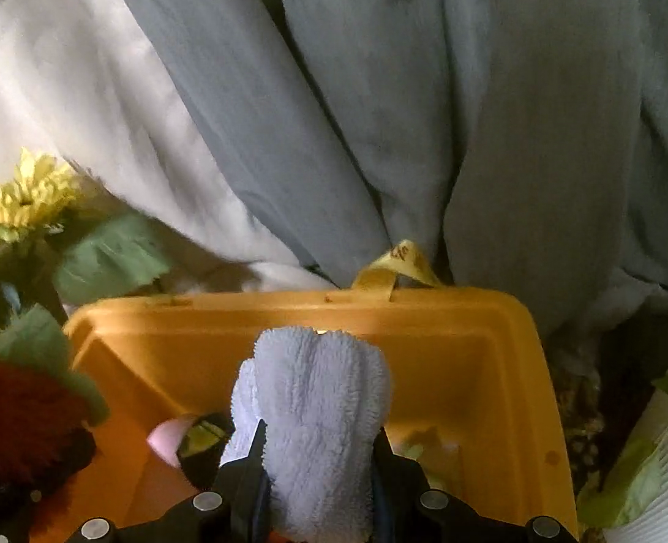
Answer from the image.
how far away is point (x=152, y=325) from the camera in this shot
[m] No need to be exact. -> 0.23m
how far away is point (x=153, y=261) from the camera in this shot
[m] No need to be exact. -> 0.26m
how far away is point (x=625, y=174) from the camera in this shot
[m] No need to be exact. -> 0.16m
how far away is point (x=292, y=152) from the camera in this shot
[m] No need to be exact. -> 0.22m
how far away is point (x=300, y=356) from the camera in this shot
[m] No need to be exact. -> 0.10m
